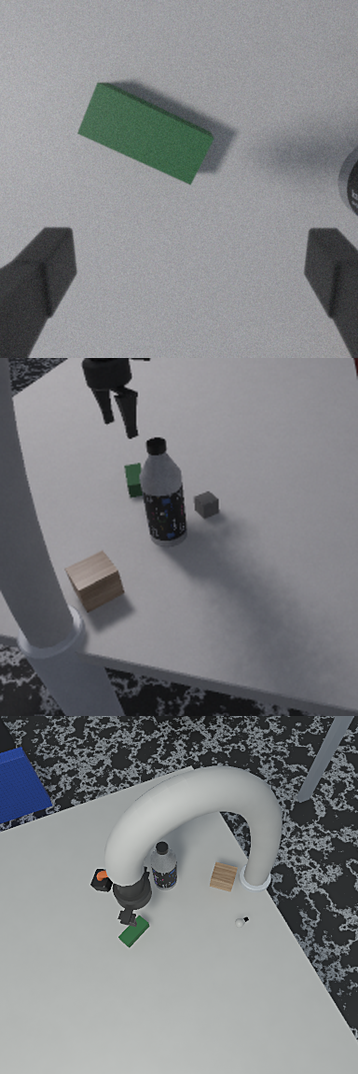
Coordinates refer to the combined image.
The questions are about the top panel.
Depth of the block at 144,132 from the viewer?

8.6 in

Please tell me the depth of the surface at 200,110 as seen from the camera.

9.6 in

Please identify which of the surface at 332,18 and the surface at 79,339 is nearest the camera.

the surface at 332,18

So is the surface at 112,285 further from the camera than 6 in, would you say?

yep

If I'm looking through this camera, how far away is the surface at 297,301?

11.3 in

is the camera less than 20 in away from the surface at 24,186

yep

